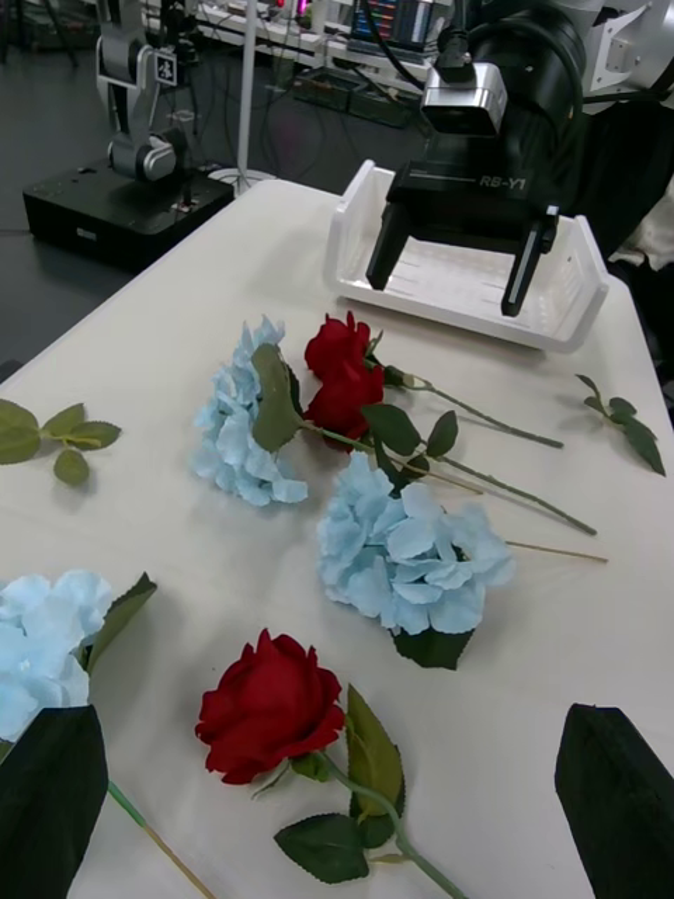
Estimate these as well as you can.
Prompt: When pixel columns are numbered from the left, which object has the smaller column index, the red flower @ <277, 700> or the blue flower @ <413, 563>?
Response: The red flower.

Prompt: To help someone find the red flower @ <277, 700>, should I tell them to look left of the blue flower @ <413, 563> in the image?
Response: Yes.

